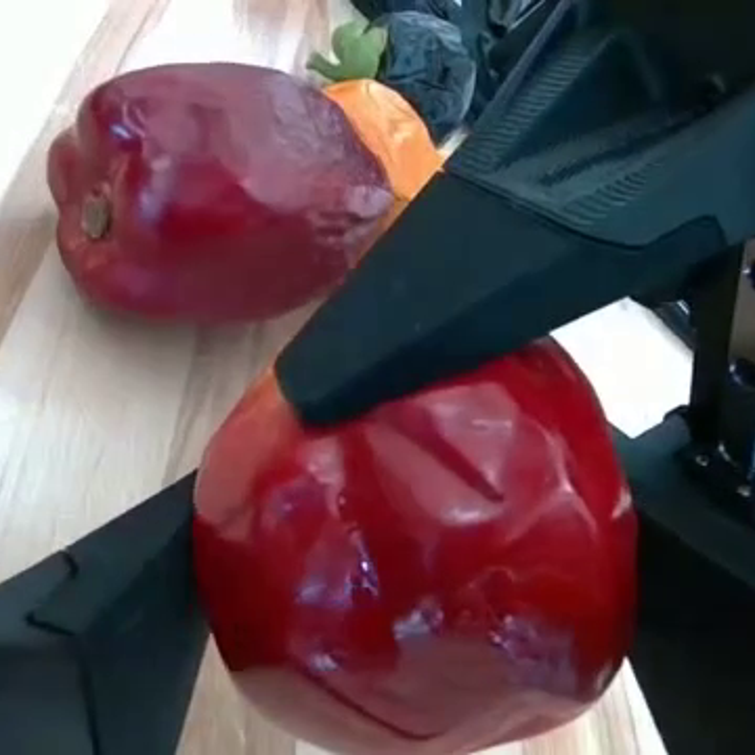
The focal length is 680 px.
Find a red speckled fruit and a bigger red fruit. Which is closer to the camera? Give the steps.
Red speckled fruit: at (221, 189), depth ~ 13.9 cm
Bigger red fruit: at (416, 533), depth ~ 7.4 cm
Compare the depths: 7.4 < 13.9
Closer to the camera: bigger red fruit
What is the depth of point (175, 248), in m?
0.142
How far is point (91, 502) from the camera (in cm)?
13.8
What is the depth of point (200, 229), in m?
0.141
